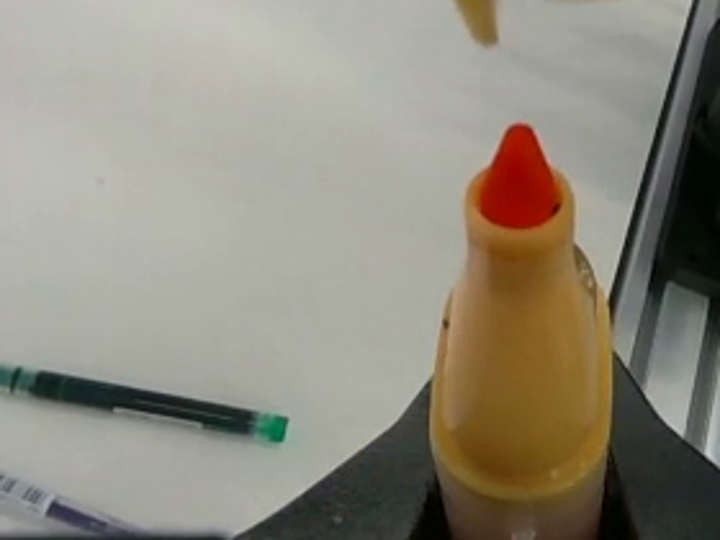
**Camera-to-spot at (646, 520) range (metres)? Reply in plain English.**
The spot at (646, 520) is at a depth of 0.081 metres.

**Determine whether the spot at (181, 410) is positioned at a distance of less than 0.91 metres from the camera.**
yes

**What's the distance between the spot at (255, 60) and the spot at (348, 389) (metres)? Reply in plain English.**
Between the spot at (255, 60) and the spot at (348, 389), the distance is 0.173 metres.

